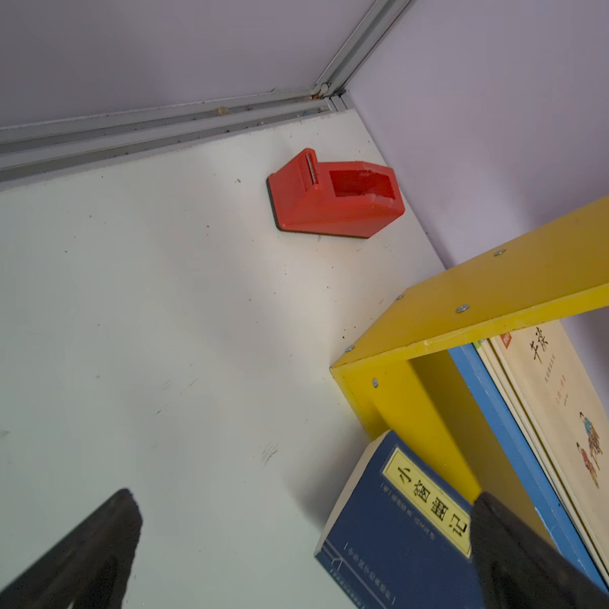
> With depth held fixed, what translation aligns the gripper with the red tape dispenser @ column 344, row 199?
right by 1.6 inches, up by 1.0 inches
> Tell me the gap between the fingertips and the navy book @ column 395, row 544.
~8.1 inches
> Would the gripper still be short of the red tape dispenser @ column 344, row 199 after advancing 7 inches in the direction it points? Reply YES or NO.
YES
